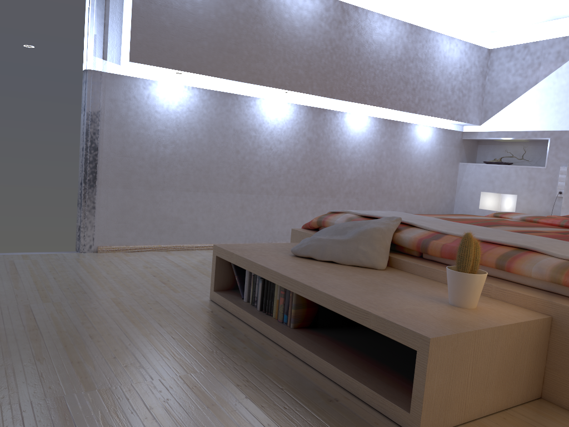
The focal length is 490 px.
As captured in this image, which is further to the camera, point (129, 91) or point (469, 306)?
point (129, 91)

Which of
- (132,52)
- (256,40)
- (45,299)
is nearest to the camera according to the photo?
(45,299)

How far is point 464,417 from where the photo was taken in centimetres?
155

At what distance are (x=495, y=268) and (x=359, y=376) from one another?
2.58ft

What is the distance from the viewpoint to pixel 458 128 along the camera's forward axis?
563 centimetres

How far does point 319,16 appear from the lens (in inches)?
164

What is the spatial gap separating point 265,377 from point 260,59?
2815mm

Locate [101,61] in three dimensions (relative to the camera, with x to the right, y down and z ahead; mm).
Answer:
(-1296, -1071, 3487)

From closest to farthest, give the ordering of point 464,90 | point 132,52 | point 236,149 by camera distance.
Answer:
1. point 132,52
2. point 236,149
3. point 464,90

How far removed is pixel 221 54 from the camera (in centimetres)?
374

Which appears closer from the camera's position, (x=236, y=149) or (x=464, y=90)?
(x=236, y=149)

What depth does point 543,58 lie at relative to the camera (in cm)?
490

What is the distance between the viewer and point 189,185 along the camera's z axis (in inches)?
156

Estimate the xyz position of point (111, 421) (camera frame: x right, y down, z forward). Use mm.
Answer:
(-490, 591, 1400)

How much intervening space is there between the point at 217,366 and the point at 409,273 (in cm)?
100

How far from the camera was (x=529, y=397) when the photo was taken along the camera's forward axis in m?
1.75

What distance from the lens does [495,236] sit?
7.67 feet

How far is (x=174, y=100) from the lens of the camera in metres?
3.81

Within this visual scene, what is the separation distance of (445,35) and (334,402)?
4416 mm

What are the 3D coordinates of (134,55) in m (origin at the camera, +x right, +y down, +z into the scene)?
(-1.03, -1.09, 3.40)

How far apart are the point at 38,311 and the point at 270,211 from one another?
241 cm

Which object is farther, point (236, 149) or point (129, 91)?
point (236, 149)

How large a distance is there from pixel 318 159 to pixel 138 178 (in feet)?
5.57
